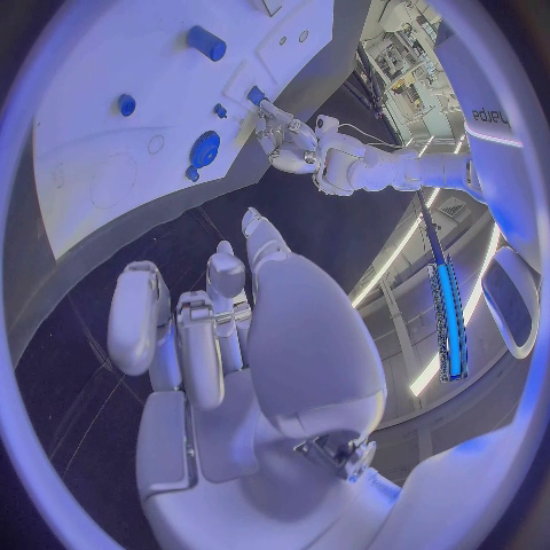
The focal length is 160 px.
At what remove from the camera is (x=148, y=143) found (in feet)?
0.411

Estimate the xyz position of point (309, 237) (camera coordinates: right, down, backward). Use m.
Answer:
(0.273, -0.198, -1.013)

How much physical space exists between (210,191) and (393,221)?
1.143 metres

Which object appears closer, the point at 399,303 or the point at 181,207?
the point at 181,207

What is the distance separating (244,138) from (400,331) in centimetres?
241.8

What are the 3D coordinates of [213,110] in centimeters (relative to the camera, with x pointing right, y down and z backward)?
(-8.3, -19.6, -17.2)

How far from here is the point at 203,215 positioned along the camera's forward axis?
40.40 inches

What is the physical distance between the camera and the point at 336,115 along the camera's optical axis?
0.524m

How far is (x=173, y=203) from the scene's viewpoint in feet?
0.903

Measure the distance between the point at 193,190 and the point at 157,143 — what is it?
0.178 metres

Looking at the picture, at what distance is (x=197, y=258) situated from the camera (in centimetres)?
87.2

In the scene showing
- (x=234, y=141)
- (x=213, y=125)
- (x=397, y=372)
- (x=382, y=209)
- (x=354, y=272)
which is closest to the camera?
(x=213, y=125)

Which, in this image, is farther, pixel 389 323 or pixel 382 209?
pixel 389 323

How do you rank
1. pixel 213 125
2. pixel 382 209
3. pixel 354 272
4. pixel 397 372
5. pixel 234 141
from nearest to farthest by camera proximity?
1. pixel 213 125
2. pixel 234 141
3. pixel 382 209
4. pixel 354 272
5. pixel 397 372

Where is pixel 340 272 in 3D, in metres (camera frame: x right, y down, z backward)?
(0.528, -0.013, -1.074)

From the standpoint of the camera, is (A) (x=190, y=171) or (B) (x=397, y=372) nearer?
(A) (x=190, y=171)

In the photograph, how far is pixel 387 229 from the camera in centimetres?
88.9

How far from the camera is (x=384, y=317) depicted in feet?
7.018

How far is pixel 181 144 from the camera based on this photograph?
0.177m

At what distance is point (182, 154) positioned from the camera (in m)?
0.194

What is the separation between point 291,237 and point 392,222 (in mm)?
741

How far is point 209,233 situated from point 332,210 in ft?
2.747

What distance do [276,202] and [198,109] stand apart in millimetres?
852
